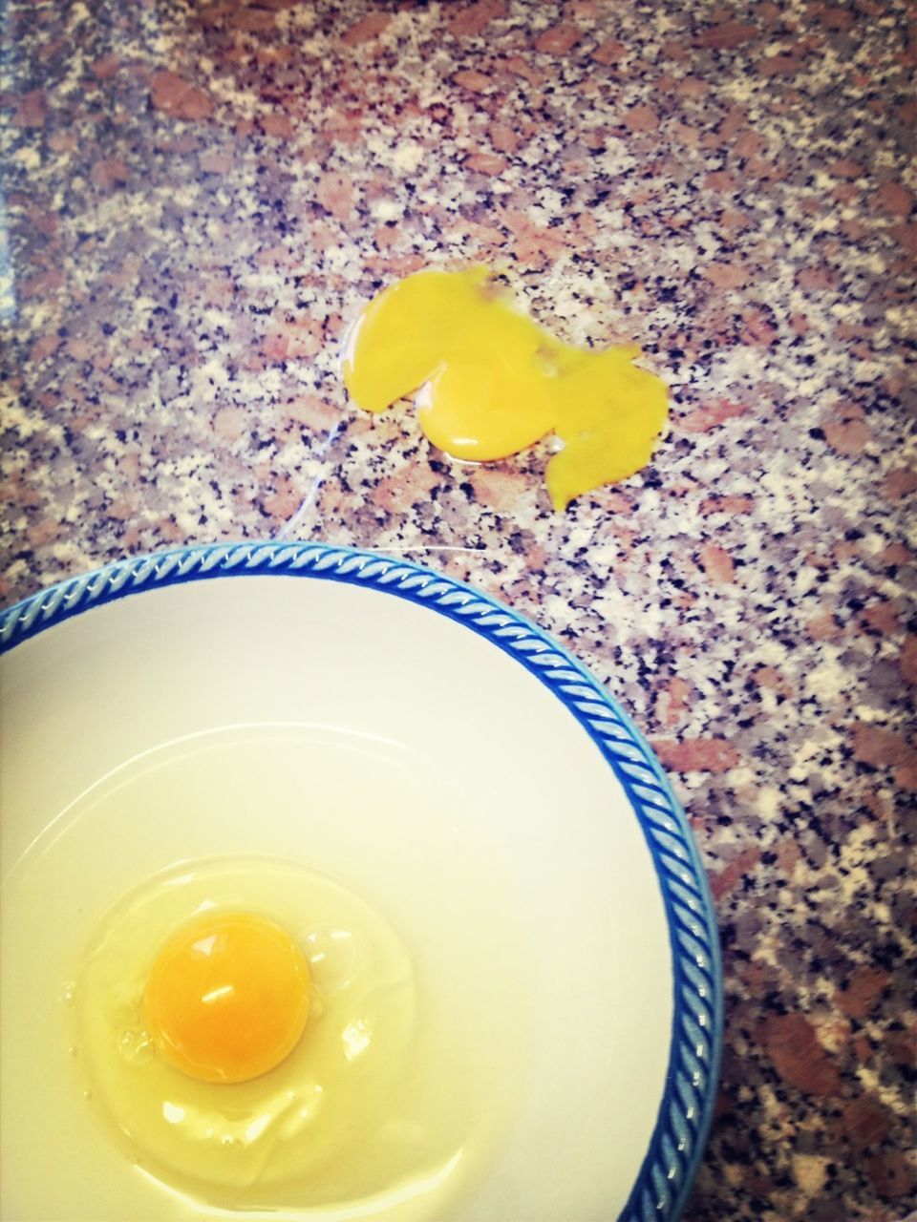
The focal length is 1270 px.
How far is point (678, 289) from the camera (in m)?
0.360
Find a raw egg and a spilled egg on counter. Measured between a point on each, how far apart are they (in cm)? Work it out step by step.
Raw egg: at (249, 1031), depth ≈ 27.7 cm
Spilled egg on counter: at (502, 380), depth ≈ 35.1 cm
Offset across the image ≈ 16.6 cm
Depth offset = 35.1 − 27.7 = 7.4 cm
Total distance = √(offset across the image² + depth offset²) = √(16.6² + 7.4²) = 18.2 cm
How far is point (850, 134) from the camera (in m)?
0.380
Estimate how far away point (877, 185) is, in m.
0.373
